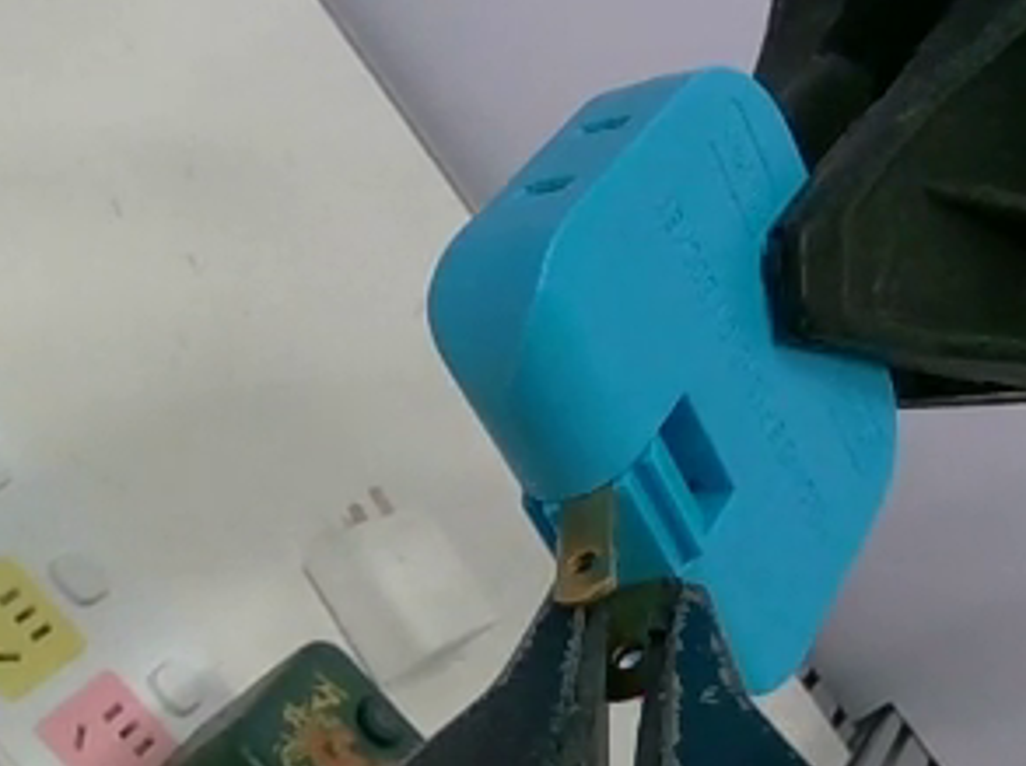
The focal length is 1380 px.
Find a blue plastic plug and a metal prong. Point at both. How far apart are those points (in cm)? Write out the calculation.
Blue plastic plug: pixel (614, 351), depth: about 13.9 cm
Metal prong: pixel (583, 526), depth: about 14.2 cm
Offset in the image plane: about 1.8 cm
Depth offset = 14.2 - 13.9 = 0.3 cm
Total distance = sqrt(offset in the image plane^2 + depth offset^2) = sqrt(1.8^2 + 0.3^2) = 1.8 cm
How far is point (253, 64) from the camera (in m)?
0.72
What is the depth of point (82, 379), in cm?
48.3
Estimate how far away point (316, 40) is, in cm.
79.6
